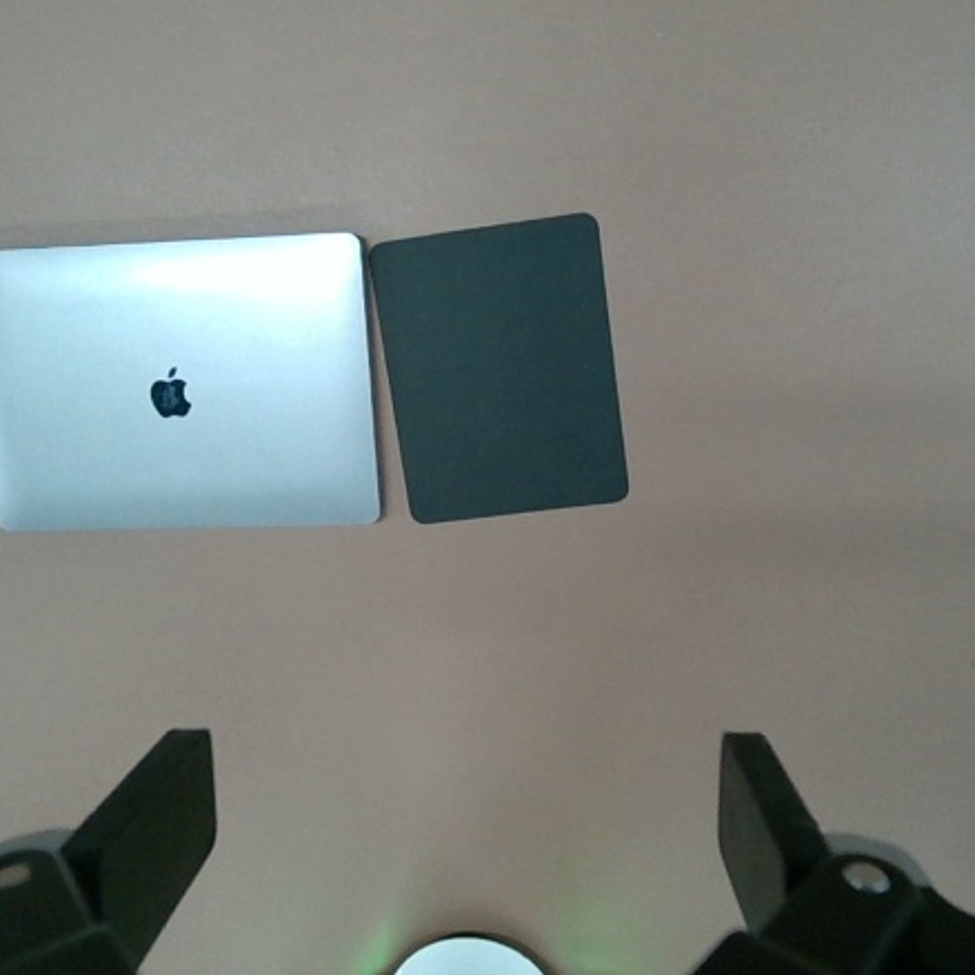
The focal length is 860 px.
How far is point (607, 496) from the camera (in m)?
0.64
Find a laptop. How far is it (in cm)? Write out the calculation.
Location: (169, 385)
Endpoints: (160, 242), (175, 528)
Size in pixels = √((175 − 160)² + (528 − 242)²) = 286 px
Real size ≈ 21.3 cm
Distance = focal length × real size ÷ size in pixels = 860 × 21.3 ÷ 286 = 64.0 cm
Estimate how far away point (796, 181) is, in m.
0.59
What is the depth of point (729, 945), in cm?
8.6
